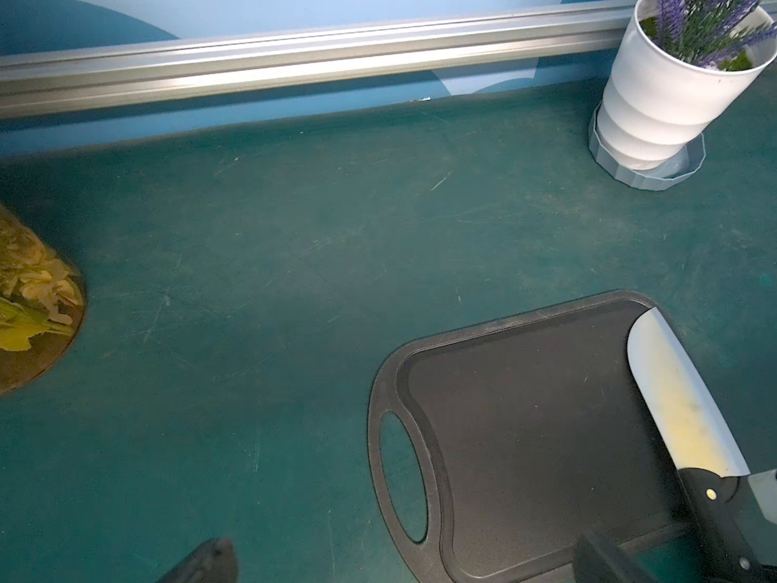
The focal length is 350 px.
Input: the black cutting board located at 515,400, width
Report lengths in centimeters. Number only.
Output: 24.6
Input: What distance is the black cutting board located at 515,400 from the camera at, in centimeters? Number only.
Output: 30.6
